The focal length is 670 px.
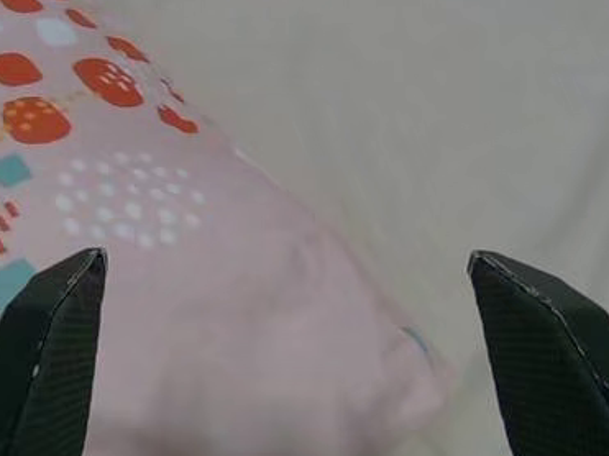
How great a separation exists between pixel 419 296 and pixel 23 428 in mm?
382

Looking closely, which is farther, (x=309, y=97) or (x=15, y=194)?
(x=309, y=97)

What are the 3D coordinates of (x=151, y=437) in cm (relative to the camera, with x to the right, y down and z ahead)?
(-6.2, 8.4, 26.8)

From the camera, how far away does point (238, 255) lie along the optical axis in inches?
12.45

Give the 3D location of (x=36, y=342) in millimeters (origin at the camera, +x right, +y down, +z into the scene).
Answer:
(-33, 14, 79)

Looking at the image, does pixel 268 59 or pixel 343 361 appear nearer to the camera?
pixel 343 361

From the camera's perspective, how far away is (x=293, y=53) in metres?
0.560

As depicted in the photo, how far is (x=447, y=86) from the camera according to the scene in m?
0.551

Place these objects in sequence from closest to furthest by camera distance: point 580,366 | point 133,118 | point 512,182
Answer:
point 580,366
point 133,118
point 512,182

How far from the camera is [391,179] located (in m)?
0.491

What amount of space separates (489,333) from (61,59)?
0.316 m

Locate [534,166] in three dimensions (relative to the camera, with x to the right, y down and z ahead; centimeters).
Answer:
(16.8, -4.6, 50.8)

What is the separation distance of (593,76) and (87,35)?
0.411 meters

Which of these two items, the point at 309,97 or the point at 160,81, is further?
the point at 309,97

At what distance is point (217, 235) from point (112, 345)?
0.241ft

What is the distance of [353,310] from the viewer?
0.327 metres

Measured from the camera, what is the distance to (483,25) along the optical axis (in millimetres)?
598

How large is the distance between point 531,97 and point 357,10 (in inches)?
6.69

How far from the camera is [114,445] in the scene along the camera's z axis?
26.2cm

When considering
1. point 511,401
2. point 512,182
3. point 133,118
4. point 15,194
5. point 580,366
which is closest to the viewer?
point 580,366

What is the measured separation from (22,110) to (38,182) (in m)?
0.051

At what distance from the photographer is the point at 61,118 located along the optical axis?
0.318 meters

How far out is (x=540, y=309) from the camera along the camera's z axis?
94mm
